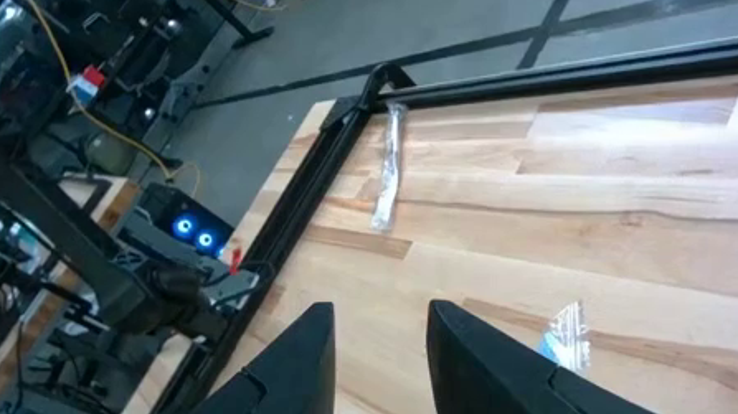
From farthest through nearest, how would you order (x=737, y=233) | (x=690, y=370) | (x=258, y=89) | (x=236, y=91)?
(x=236, y=91)
(x=258, y=89)
(x=737, y=233)
(x=690, y=370)

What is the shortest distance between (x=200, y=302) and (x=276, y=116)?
2.927 m

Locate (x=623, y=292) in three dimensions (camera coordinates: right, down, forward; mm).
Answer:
(180, 61, 387)

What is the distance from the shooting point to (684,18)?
1.687 meters

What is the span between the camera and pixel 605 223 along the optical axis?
1.410ft

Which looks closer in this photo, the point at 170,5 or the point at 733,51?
the point at 733,51

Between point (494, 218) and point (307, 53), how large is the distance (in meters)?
3.433

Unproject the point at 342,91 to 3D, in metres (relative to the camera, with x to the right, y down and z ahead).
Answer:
(-0.149, -0.632, 2.995)

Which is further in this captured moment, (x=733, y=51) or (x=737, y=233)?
(x=733, y=51)

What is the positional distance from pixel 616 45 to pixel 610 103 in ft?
4.894

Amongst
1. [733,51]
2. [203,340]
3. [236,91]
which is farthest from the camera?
[236,91]

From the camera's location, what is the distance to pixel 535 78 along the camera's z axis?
0.563 m

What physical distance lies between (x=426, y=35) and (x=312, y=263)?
2286 mm

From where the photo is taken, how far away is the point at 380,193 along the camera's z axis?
65.3 centimetres

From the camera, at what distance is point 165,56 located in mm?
4654

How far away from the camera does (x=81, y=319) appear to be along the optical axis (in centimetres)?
142.9

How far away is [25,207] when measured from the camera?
0.560m

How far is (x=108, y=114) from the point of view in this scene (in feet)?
14.181

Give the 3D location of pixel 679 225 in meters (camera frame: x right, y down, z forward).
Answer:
(0.219, 0.013, 0.391)

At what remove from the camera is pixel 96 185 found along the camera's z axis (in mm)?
1634

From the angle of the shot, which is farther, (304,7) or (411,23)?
(304,7)

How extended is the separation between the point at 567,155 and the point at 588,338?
180 millimetres

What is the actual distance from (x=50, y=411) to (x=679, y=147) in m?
1.673
